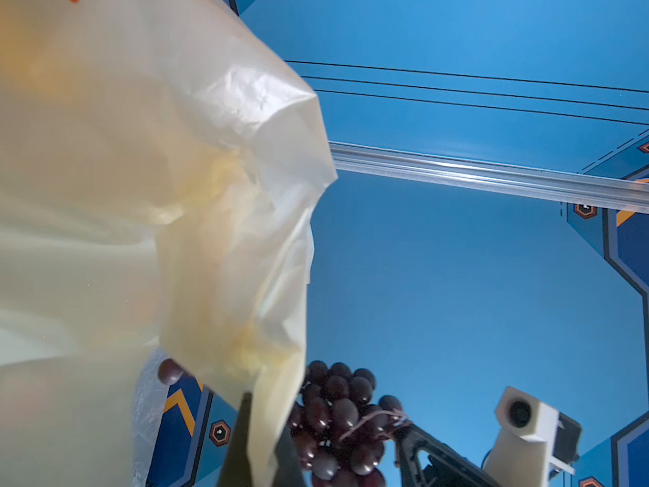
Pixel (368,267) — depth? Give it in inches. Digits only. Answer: 32.2
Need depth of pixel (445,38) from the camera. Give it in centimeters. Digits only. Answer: 51.8
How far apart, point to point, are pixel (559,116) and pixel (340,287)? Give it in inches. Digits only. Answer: 19.0
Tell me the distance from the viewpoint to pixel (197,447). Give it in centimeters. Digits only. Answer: 72.3
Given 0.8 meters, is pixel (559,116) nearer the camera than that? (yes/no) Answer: Yes
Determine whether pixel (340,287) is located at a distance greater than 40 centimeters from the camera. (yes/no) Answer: Yes
